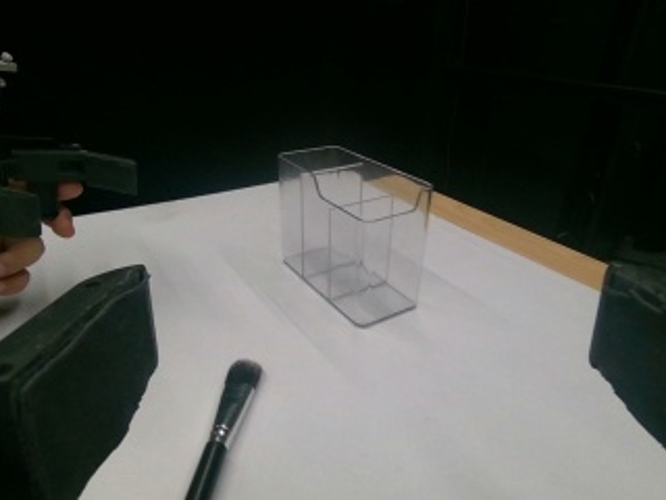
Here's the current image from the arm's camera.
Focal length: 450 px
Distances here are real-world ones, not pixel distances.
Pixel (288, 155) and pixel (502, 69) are 1.245 m apart.
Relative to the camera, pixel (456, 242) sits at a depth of 0.472 m.
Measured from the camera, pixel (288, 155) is 0.382 m away.
